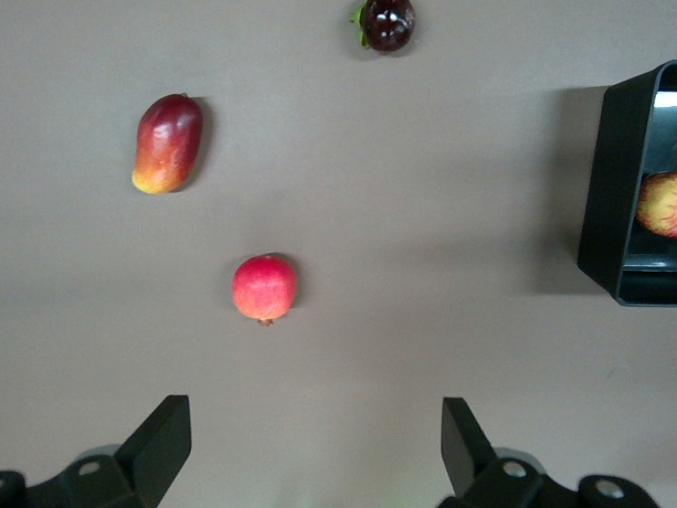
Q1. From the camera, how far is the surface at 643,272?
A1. 54.2 cm

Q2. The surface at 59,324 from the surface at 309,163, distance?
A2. 41.8 cm

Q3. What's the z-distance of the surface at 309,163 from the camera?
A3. 52.5 cm

